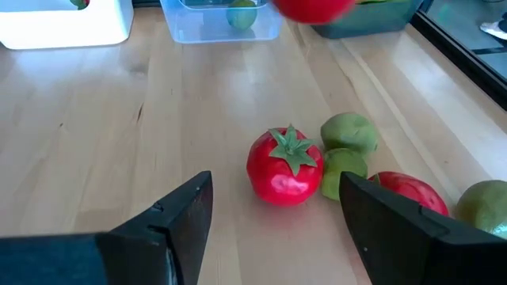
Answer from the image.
**Question:** Would an on-camera flash light the green fruit at pixel (344, 159) more strongly than the red tomato at pixel (312, 13)? Answer in JSON.
**Answer:** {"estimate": "no"}

**Question:** From the middle of the image, which direction, left or right, should a sideways sweep go so that it meets the green fruit at pixel (344, 159) on its way to the border? Answer in JSON.
**Answer:** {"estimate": "right"}

**Question:** Which way should the green fruit at pixel (344, 159) slide to reach the nearer side edge of the photo, left or right? Answer in JSON.
**Answer:** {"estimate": "right"}

**Question:** Does the green fruit at pixel (344, 159) fail to be farther from the lens than the red tomato at pixel (312, 13)? Answer in JSON.
**Answer:** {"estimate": "no"}

